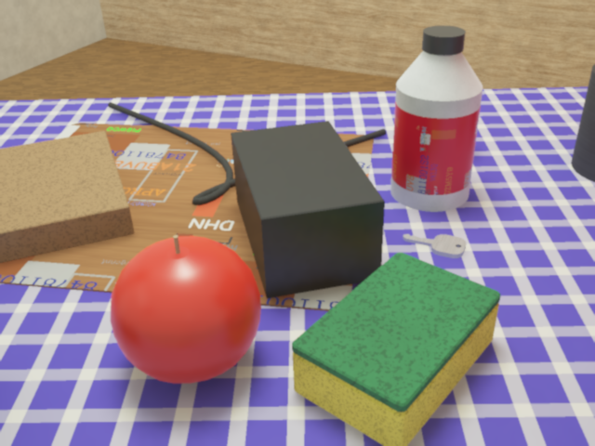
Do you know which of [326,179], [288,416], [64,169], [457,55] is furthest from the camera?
[64,169]

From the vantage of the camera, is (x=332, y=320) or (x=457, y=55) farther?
(x=457, y=55)

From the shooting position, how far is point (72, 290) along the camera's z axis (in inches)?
17.13

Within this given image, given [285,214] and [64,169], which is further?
[64,169]

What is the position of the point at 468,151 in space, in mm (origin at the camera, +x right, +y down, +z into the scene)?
(130, -54, 487)

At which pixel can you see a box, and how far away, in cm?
(306,208), 39.3 cm

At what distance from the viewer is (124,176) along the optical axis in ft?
1.867

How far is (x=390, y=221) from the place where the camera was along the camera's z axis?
496mm

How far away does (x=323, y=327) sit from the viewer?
1.125 feet

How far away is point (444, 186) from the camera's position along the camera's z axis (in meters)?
0.494

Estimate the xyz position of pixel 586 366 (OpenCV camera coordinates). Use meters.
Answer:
(0.163, 0.081, 0.362)

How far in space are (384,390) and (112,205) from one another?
265mm

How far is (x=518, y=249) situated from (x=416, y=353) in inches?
6.85

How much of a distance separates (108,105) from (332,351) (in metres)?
0.477

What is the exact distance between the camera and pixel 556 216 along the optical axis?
0.495 meters

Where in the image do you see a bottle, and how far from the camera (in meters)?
(436,124), 0.467 meters

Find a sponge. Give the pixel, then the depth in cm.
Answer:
(395, 347), 32.8 cm

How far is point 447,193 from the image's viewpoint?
499mm

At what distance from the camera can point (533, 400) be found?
34.3cm

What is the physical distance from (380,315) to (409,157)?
178 mm
